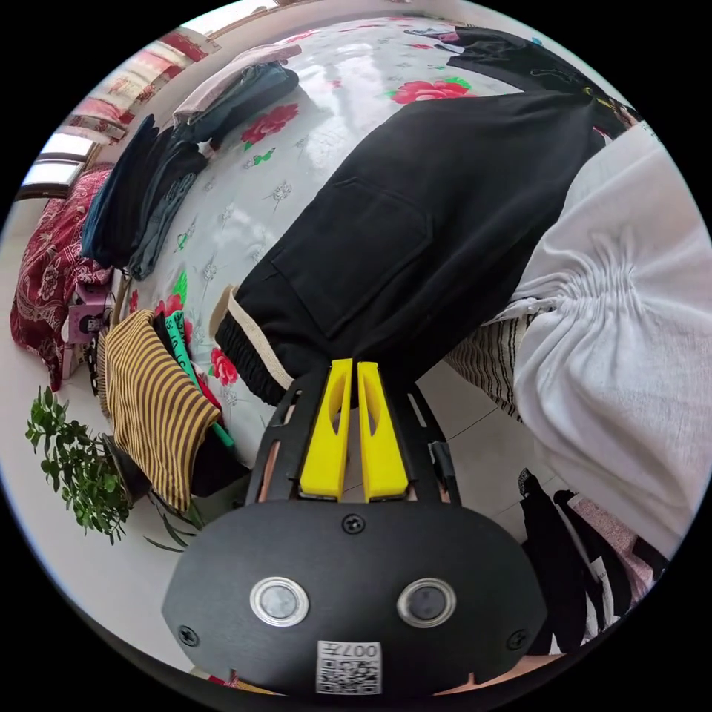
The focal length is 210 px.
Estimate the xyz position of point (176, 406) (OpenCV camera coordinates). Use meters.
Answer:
(-0.259, 0.065, 0.224)

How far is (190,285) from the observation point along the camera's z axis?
31.3 cm

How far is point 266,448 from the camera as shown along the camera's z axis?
0.070 m

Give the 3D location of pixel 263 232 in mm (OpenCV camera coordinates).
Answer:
(-146, -198, 267)

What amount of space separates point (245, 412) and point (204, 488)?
18.5cm

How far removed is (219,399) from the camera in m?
0.322

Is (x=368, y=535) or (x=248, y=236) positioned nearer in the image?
(x=368, y=535)

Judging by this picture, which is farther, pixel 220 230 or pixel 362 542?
pixel 220 230

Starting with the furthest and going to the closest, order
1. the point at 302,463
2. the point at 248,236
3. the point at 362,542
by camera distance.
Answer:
the point at 248,236
the point at 302,463
the point at 362,542

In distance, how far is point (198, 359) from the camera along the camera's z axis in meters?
0.328

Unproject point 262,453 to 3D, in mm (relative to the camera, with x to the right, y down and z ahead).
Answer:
(-35, 34, 68)

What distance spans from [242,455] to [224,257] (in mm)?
357

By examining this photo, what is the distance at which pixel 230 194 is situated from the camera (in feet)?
0.897

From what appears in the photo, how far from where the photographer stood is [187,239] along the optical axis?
0.305 meters

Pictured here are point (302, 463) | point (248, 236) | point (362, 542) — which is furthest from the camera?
point (248, 236)

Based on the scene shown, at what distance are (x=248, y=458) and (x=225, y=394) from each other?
128 millimetres

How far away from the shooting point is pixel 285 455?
2.66 inches

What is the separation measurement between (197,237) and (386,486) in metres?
0.500

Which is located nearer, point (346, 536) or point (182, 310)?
point (346, 536)

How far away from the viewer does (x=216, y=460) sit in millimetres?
291

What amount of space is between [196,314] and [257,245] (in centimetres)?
18.1

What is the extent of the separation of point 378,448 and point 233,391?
322 mm

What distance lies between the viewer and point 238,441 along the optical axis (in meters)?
0.325
